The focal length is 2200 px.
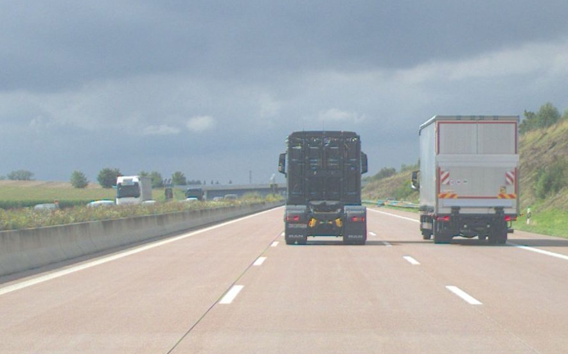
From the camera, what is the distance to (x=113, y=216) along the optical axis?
60.3 metres

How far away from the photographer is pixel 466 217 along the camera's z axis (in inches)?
2593

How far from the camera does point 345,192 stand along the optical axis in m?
70.1

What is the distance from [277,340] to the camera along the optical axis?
22451 mm

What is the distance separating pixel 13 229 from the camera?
137 feet

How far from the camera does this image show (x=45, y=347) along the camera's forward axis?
71.4 ft

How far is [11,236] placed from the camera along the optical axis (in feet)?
135

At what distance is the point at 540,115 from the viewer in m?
65.4

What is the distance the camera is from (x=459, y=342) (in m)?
22.2

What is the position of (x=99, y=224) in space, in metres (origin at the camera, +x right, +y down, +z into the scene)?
(-4.72, 1.20, 56.49)

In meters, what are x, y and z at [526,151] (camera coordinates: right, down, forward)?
(7.24, -0.77, 65.66)

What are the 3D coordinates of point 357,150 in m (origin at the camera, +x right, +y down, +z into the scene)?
(2.36, -0.84, 70.29)
